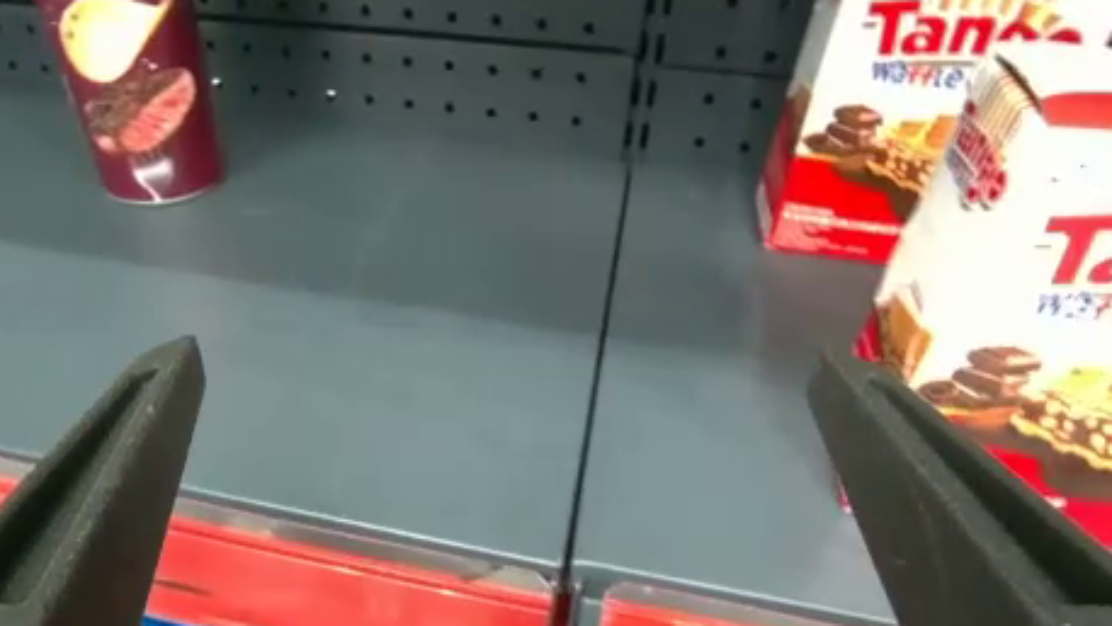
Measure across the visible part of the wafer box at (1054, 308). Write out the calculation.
True span ≈ 12.5 cm
Edges: (1054, 44), (1054, 488)
Apparent span = 488 - 44 = 444 px
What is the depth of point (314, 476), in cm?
27.4
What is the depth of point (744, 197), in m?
0.415
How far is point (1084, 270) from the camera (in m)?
0.190
